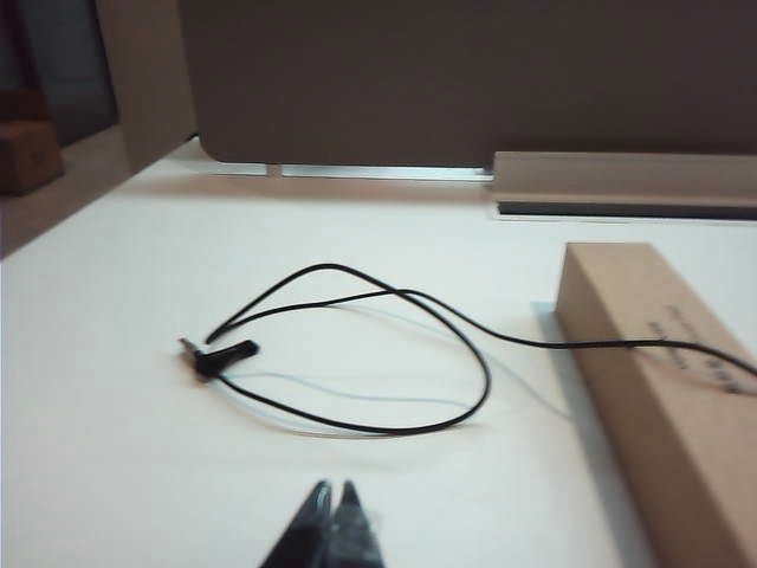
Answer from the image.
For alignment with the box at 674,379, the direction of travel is right.
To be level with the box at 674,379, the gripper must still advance 156mm.
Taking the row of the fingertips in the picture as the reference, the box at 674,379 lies above it.
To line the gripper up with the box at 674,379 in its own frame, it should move 155mm right and 97mm down.
